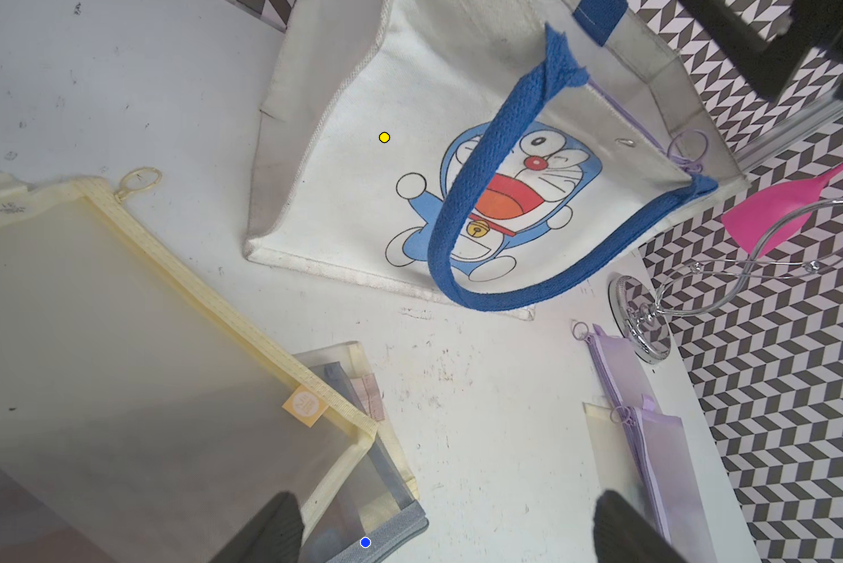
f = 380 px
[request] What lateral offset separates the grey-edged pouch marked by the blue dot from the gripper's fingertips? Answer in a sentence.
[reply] The lateral shift required before the jaws line up with the grey-edged pouch marked by the blue dot is 30 mm to the left.
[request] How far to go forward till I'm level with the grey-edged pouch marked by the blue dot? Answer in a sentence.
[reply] Measured along the approach axis, the fingertips are short of the grey-edged pouch marked by the blue dot by 69 mm.
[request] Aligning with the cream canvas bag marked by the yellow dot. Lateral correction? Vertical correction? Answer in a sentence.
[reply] To line the gripper up with the cream canvas bag marked by the yellow dot, it should move 20 mm to the left and 58 mm up.
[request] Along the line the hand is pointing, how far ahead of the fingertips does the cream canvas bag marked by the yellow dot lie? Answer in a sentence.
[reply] Ignoring sideways offset, the cream canvas bag marked by the yellow dot is ahead of the fingertips along the gripper's pointing direction by 187 mm.
